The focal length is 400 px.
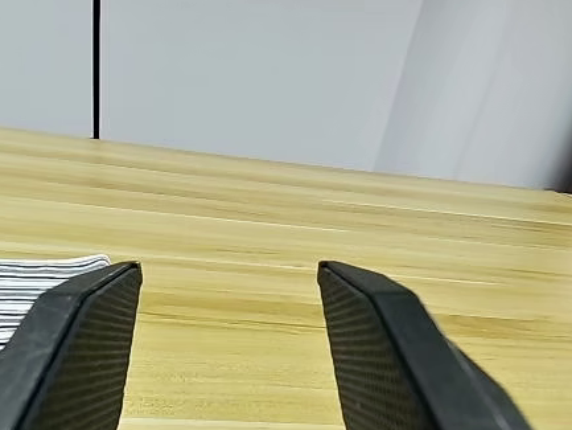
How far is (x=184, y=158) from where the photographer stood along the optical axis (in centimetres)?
76.0

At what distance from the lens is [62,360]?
0.06m

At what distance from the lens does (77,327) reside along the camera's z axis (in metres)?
0.06

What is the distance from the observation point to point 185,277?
0.36m

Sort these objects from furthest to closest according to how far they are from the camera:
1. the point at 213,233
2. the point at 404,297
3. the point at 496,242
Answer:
the point at 496,242, the point at 213,233, the point at 404,297

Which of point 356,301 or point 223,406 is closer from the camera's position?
point 356,301

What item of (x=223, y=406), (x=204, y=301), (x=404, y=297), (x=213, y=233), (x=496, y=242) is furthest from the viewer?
(x=496, y=242)

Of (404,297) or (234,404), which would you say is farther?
(234,404)

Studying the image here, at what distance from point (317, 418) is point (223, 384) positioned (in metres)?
0.06

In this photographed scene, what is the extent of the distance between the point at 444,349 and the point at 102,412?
0.200ft

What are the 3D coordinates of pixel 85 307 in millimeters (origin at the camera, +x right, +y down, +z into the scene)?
(-35, 16, 65)

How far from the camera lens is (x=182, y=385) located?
23.8 cm

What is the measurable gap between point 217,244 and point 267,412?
0.23m

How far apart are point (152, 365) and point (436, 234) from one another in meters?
0.47

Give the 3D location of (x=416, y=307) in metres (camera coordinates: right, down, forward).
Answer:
(0.022, 0.016, 0.071)

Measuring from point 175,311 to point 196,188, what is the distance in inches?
12.82

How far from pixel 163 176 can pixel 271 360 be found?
0.44m

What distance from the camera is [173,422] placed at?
21.0 centimetres

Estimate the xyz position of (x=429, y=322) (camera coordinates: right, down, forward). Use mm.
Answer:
(24, 18, 68)

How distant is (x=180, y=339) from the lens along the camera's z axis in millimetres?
278

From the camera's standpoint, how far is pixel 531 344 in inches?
14.31

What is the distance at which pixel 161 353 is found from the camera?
259 mm
